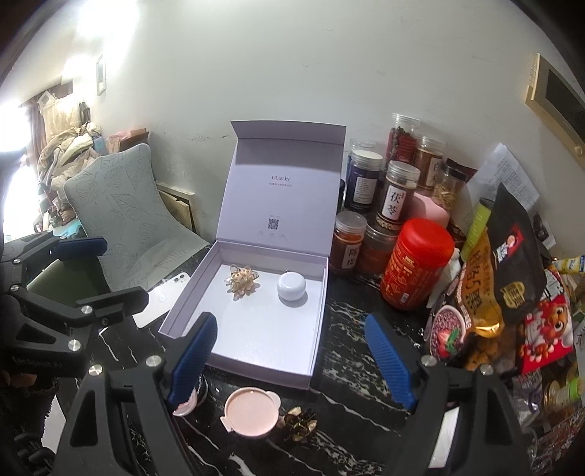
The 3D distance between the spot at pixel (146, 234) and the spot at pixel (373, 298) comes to 90 centimeters.
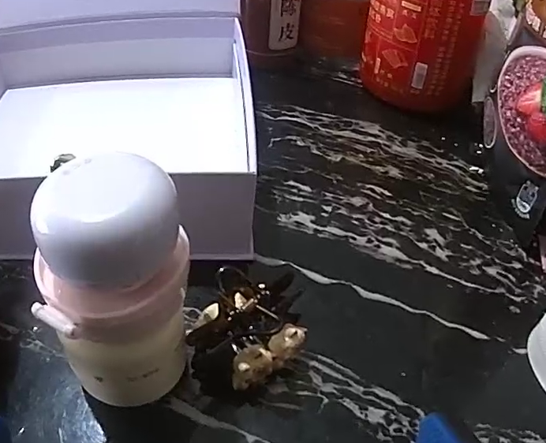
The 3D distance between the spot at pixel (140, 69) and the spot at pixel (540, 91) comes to 32 centimeters.
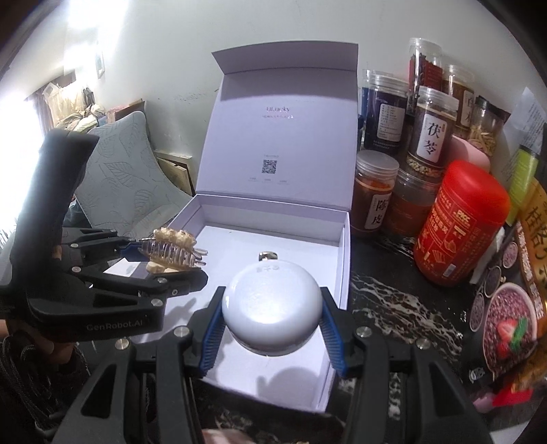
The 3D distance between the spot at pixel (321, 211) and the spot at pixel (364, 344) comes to 21 centimeters.
